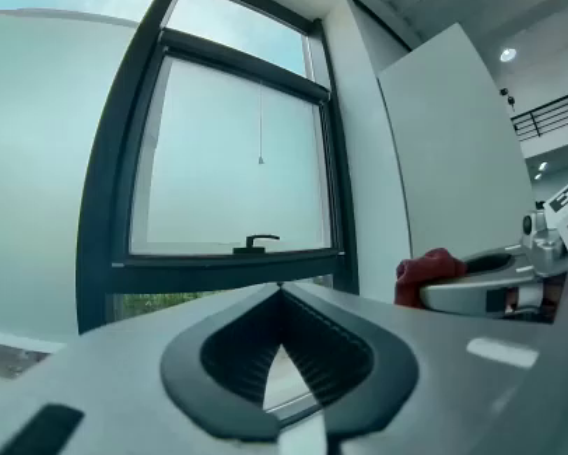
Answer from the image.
Question: How far away from the viewer does the surface at (181,284) sit?
Answer: 22.8 in

Question: How far away from the viewer does the surface at (354,17) sit?
Answer: 33.2 in

Question: How far away from the viewer does the surface at (442,244) sit?
Answer: 25.5 in

